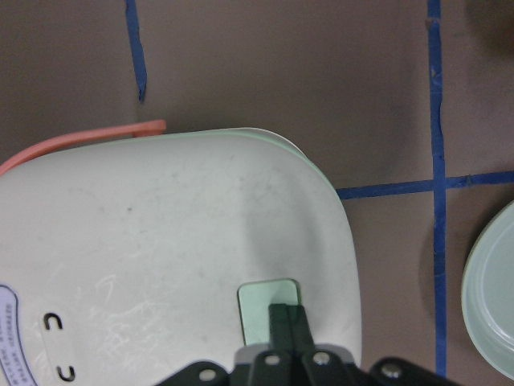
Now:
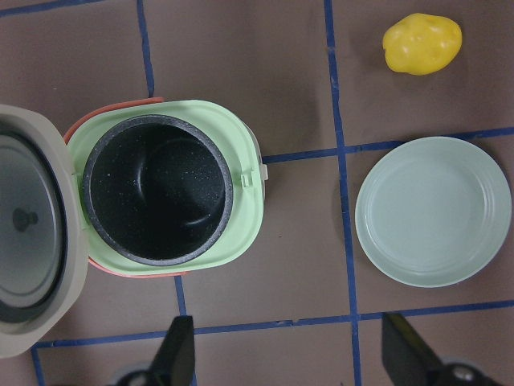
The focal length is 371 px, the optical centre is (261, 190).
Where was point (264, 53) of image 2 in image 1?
[324, 28]
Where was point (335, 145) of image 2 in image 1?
[430, 176]
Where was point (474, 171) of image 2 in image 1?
out of view
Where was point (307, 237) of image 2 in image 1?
[380, 309]
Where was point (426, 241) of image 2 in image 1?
out of view
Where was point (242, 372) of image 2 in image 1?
out of view
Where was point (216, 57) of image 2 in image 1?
[246, 35]
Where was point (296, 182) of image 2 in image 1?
[367, 231]
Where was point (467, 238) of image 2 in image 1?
out of view
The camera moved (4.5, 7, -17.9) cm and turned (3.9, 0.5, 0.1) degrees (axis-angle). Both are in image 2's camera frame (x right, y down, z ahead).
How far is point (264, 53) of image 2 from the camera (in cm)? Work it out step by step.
Same point in image 1: (324, 28)
Lens distortion: small
With the camera's turn undone = (324, 28) rotated by (-3.9, -0.5, -0.1) degrees = (319, 57)
Disparity in x = 319 - 264 = 55 px
Pixels from centre = 319 - 261 = 58 px
Depth = (focal length * move right - pixels from centre * move ahead) / disparity = (371 * 4.5 - 58 * (-17.9)) / 55 = (1669.5 - (-1038.2)) / 55 = 2707.7 / 55 = 49.2 cm
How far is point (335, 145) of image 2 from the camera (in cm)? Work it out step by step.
Same point in image 1: (430, 176)
Lens distortion: small
With the camera's turn undone = (430, 176) rotated by (-3.9, -0.5, -0.1) degrees = (426, 201)
Disparity in x = 426 - 335 = 91 px
Pixels from centre = 426 - 261 = 165 px
Depth = (focal length * move right - pixels from centre * move ahead) / disparity = (371 * 4.5 - 165 * (-17.9)) / 91 = (1669.5 - (-2953.5)) / 91 = 4623 / 91 = 50.8 cm
